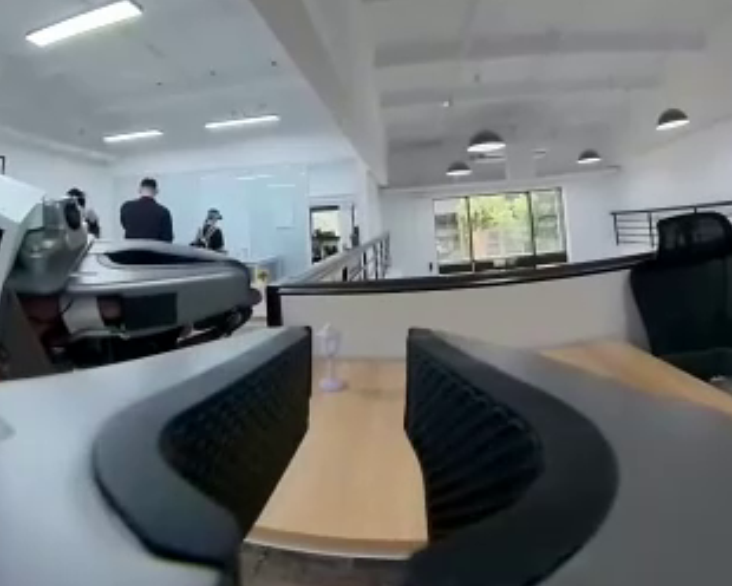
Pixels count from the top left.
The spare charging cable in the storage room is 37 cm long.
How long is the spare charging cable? 37 cm
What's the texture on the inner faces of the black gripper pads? ridged, ribbed pattern
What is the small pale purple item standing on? a wooden tabletop
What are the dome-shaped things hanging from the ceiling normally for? They are pendant lamps used to light the room.
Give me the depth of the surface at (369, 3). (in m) 3.09 m
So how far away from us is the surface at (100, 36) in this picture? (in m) 2.96 m
